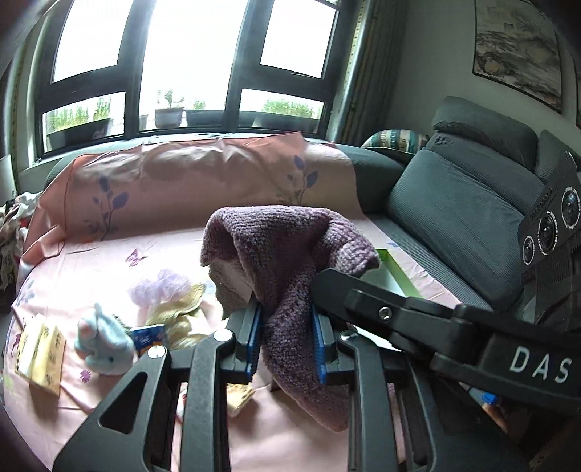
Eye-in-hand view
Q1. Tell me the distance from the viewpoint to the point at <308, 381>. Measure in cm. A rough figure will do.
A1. 9cm.

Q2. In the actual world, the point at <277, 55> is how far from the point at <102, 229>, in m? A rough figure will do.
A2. 1.26m.

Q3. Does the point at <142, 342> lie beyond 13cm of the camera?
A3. Yes.

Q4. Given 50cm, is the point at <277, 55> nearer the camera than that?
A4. No.

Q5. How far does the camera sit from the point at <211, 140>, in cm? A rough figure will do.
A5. 60cm.

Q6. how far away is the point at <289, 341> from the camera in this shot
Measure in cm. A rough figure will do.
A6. 9cm.

